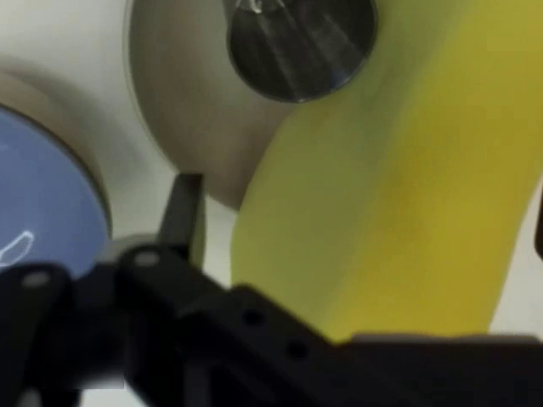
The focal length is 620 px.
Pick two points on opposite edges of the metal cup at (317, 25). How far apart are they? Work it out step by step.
Actual size: about 5.8 cm
Edge pixels: (231, 58), (374, 4)
Apparent size = sqrt((374 - 231)^2 + (58 - 4)^2) = 153 px
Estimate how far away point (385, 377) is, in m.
0.077
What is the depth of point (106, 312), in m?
0.111
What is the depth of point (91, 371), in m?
0.114
